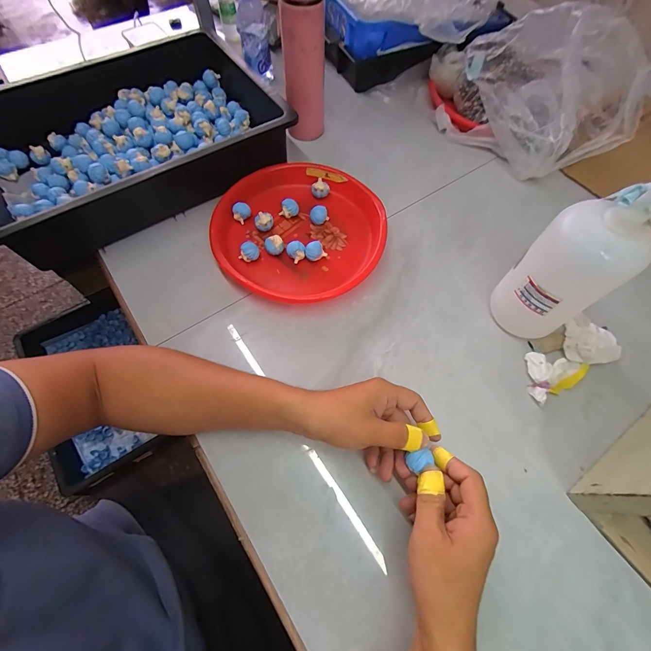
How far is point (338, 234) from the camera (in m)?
0.493
